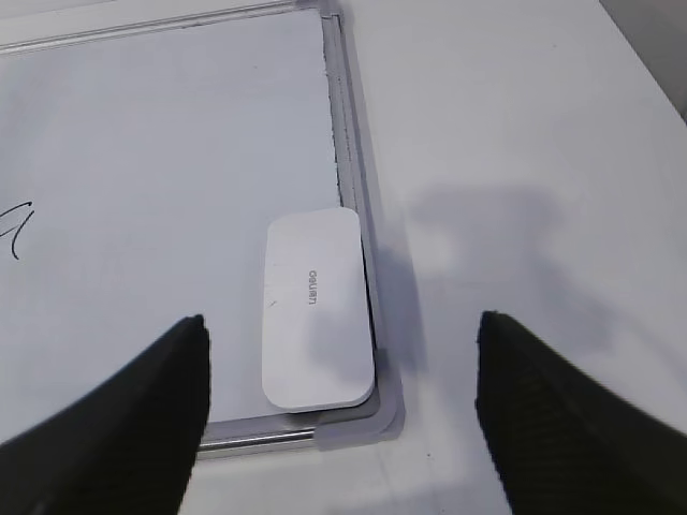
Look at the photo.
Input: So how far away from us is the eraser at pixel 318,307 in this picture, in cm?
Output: Its depth is about 30.1 centimeters.
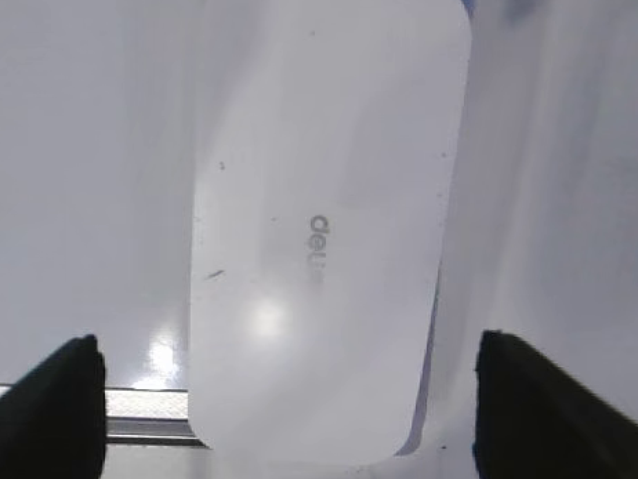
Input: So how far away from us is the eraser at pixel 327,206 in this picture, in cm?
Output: Its depth is about 16.3 centimeters.
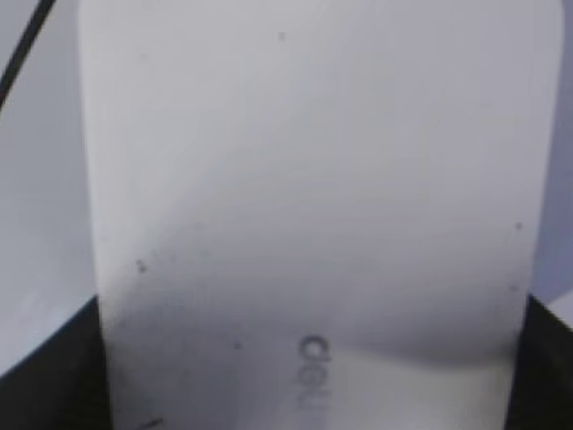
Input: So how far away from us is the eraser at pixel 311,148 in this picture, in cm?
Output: Its depth is about 8.7 centimeters.
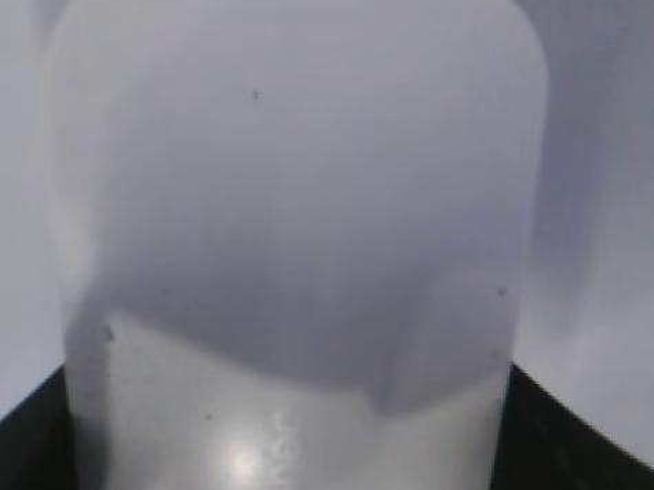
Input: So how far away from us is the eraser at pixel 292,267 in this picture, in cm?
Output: Its depth is about 9.0 centimeters.
